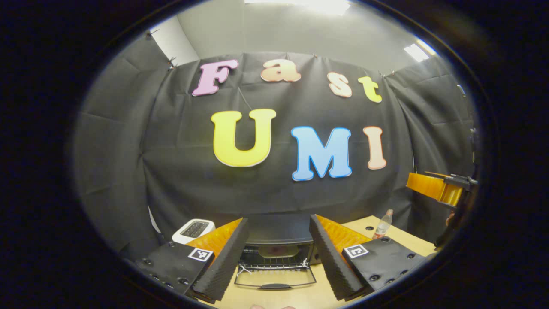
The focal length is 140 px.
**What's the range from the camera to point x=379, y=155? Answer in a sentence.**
The distance between the lens and point x=379, y=155 is 73.7 centimetres.

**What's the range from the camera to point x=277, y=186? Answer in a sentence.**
The distance between the lens and point x=277, y=186 is 69.2 centimetres.

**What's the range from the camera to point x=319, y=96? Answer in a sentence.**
The distance between the lens and point x=319, y=96 is 72.4 centimetres.

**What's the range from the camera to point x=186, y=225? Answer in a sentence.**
The distance between the lens and point x=186, y=225 is 44.8 centimetres.

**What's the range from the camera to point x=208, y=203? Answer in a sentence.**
The distance between the lens and point x=208, y=203 is 65.1 centimetres.

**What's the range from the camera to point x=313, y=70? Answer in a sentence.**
The distance between the lens and point x=313, y=70 is 72.7 centimetres.

